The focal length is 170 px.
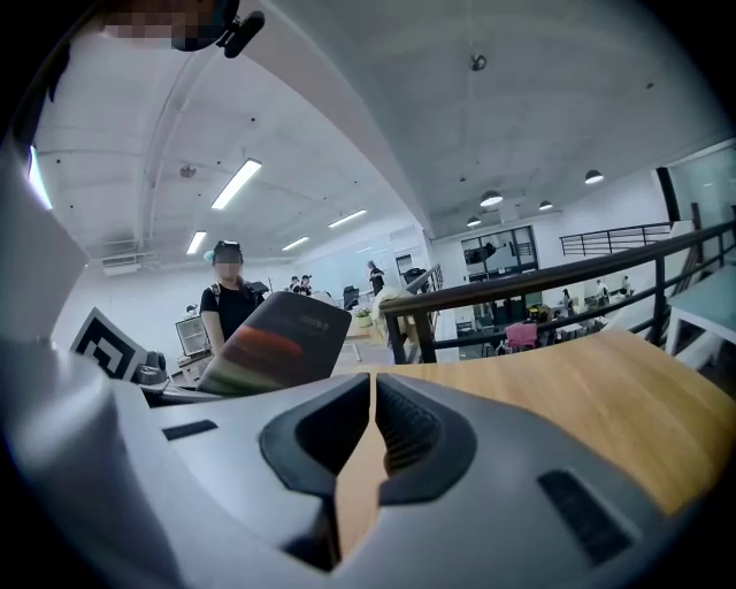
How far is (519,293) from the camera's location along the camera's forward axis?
1.792 ft

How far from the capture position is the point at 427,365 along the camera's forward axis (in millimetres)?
627

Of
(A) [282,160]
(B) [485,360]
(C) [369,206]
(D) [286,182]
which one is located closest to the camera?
(B) [485,360]

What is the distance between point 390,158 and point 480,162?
3563 mm

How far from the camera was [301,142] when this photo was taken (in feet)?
7.452

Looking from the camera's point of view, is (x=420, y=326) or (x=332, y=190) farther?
(x=332, y=190)

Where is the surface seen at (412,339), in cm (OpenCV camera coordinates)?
(20.2, 27.5, 86.9)

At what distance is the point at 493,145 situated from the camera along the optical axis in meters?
2.587

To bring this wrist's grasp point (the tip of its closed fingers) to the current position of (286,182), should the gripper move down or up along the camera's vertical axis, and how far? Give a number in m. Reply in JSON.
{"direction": "up", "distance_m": 2.332}

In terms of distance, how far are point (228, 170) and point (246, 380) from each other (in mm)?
3798

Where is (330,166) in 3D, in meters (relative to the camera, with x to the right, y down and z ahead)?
(-0.903, -2.547, 3.140)

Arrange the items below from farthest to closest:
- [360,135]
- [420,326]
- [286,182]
[286,182], [360,135], [420,326]

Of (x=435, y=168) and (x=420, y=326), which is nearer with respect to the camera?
(x=420, y=326)

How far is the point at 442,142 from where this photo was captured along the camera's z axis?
260.6 centimetres

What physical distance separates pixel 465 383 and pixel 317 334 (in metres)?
0.495

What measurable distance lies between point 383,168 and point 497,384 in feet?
5.977

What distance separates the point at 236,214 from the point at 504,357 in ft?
17.586

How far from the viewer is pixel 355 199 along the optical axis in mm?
4789

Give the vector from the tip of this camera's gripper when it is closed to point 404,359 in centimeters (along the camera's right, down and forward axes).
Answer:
(16.0, 30.7, 71.1)

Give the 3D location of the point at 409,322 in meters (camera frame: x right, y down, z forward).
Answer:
(0.172, 0.166, 0.795)

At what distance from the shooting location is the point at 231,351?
153mm

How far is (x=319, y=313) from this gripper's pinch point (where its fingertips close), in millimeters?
129

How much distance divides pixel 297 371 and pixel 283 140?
3.406 metres

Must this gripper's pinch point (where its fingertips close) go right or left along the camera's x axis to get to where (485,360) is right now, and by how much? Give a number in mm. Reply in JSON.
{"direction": "right", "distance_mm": 410}

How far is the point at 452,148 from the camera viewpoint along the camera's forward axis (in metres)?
2.798

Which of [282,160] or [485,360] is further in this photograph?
[282,160]

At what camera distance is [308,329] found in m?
0.203
